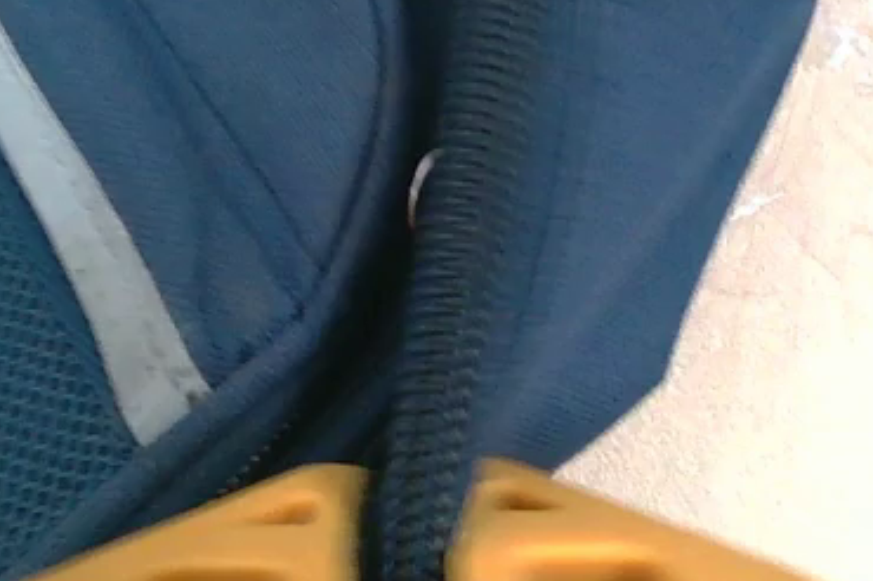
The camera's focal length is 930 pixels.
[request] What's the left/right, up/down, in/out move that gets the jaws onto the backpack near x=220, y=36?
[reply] left by 1.0 inches, up by 1.2 inches and forward by 2.2 inches
